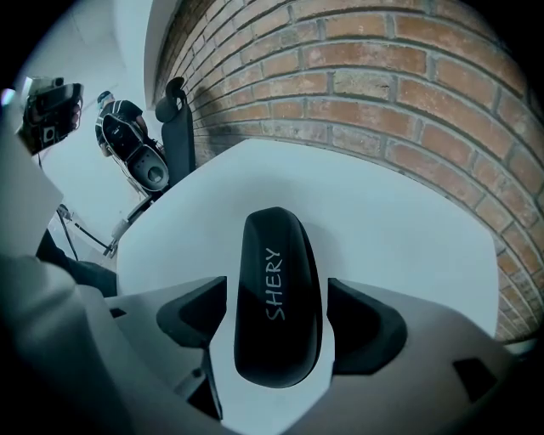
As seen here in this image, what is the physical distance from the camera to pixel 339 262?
13.7cm

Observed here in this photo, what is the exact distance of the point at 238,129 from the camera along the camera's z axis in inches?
18.88

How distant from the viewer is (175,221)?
239 mm

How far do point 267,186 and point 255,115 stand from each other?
0.312 m

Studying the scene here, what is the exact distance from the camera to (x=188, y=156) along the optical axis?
0.422 m

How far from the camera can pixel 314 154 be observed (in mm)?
296

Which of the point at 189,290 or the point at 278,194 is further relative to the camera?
the point at 278,194

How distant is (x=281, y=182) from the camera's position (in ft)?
0.813

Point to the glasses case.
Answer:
(278,290)

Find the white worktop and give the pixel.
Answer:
(408, 225)

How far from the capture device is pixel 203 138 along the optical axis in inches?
31.22

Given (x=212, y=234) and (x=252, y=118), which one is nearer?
(x=212, y=234)

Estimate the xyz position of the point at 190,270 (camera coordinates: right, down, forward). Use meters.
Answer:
(-0.121, 0.079, 0.163)

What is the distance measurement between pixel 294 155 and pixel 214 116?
20.96 inches

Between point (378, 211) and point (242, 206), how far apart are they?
225 millimetres

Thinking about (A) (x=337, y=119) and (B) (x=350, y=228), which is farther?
(A) (x=337, y=119)

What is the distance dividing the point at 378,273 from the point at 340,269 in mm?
48

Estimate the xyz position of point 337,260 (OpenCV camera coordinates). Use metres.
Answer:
(0.077, 0.052, 0.139)

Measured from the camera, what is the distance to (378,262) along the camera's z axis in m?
0.124
